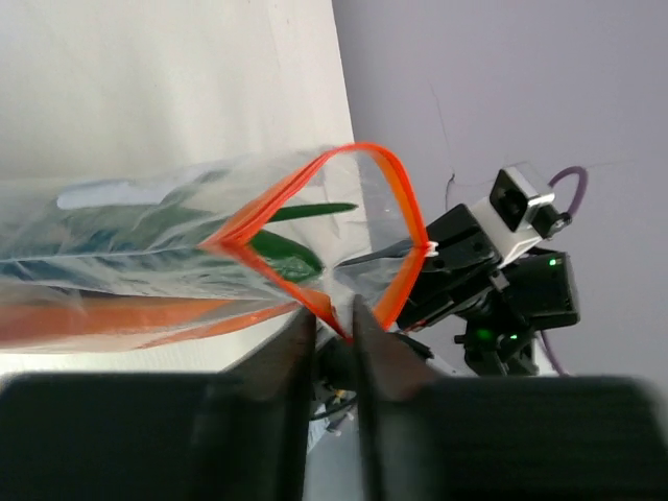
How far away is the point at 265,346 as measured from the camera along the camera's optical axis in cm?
9.8

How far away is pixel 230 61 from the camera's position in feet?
1.56

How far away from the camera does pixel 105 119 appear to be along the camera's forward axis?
0.34 metres

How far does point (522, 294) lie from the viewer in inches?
14.30

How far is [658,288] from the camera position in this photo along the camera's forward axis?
2.121 ft

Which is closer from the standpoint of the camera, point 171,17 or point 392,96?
point 171,17

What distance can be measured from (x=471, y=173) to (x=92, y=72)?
1.985 feet

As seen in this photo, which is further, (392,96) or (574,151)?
(392,96)

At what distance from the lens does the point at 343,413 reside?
654 mm

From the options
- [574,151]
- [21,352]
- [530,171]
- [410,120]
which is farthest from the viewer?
[410,120]

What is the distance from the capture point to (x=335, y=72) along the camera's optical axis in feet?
2.35

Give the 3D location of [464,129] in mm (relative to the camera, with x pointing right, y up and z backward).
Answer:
(236, 211, -726)

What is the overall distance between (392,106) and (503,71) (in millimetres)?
198

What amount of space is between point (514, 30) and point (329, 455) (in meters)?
0.74

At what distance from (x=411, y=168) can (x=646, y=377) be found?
54.5cm

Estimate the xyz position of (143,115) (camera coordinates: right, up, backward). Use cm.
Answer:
(-17.1, 12.0, -36.9)

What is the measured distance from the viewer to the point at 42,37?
0.30m
